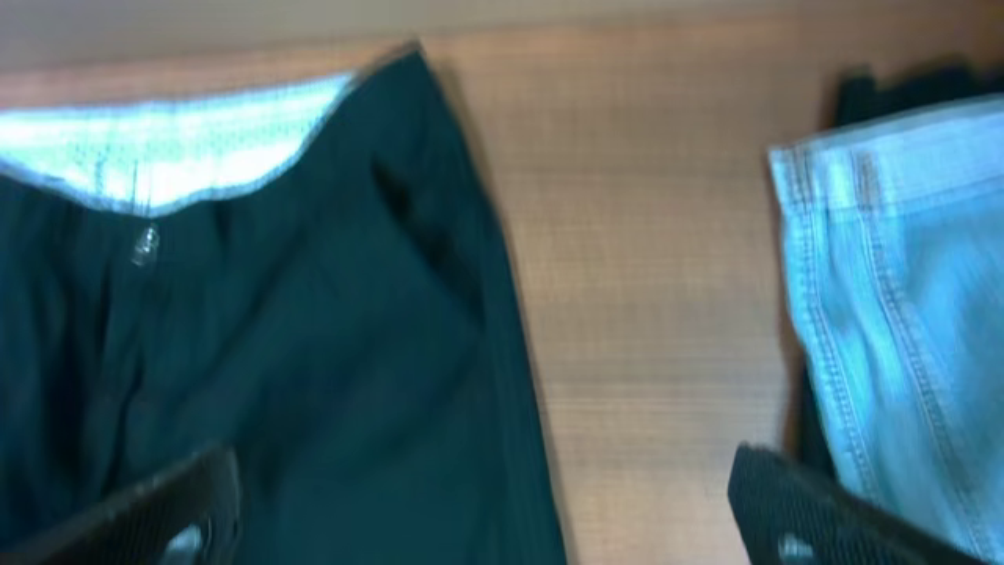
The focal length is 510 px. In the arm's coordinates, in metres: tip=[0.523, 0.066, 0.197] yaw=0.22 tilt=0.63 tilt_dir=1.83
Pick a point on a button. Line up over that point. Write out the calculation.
Button: at (148, 242)
Spot straight below the gripper: (508, 411)
Offset right in the image ~ -0.234 m
Offset up in the image ~ 0.105 m
Image right, in the arm's axes = (cos(yaw), sin(yaw)) = (cos(0.22), sin(0.22)) = (0.976, 0.218)
Image up, in the arm's axes = (-sin(yaw), cos(yaw)) = (-0.218, 0.976)
Move = offset right * image right + offset up * image up = -0.234 * (0.976, 0.218) + 0.105 * (-0.218, 0.976) = (-0.251, 0.051) m
New position = tip + move = (0.523, 0.066) + (-0.251, 0.051) = (0.272, 0.117) m
Length of the move = sqrt((-0.251)**2 + 0.051**2) = 0.256 m
Lined up already (within 0.02 m)? 0.256 >= 0.02, so no
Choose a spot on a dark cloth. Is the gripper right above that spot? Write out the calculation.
Dark cloth: at (280, 322)
Spot straight below the gripper: (508, 411)
Offset right in the image ~ -0.139 m
Offset up in the image ~ 0.052 m
Image right, in the arm's axes = (cos(yaw), sin(yaw)) = (cos(0.22), sin(0.22)) = (0.976, 0.218)
Image up, in the arm's axes = (-sin(yaw), cos(yaw)) = (-0.218, 0.976)
Move = offset right * image right + offset up * image up = -0.139 * (0.976, 0.218) + 0.052 * (-0.218, 0.976) = (-0.147, 0.020) m
New position = tip + move = (0.523, 0.066) + (-0.147, 0.020) = (0.376, 0.086) m
Length of the move = sqrt((-0.147)**2 + 0.020**2) = 0.148 m
Lined up (within 0.02 m)? 0.148 >= 0.02, so no
